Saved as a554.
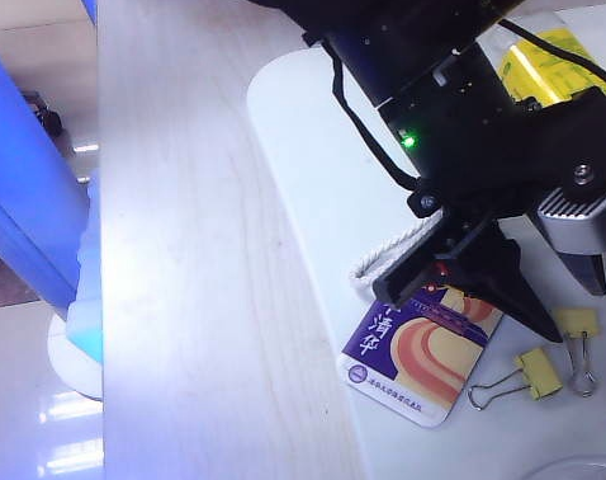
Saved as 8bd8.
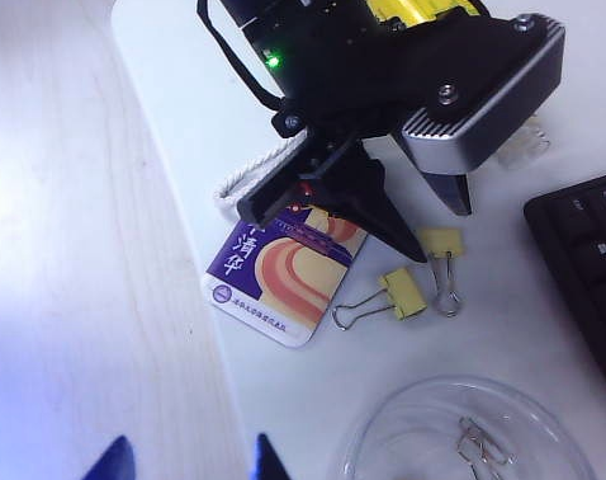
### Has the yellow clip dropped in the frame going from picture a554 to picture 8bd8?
No

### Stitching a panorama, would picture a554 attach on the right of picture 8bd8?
No

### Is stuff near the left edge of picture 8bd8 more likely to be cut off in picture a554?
No

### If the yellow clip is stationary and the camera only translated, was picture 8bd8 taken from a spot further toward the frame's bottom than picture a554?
Yes

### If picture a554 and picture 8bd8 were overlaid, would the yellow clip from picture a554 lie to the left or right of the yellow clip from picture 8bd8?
Right

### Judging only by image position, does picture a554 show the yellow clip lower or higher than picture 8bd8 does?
Lower

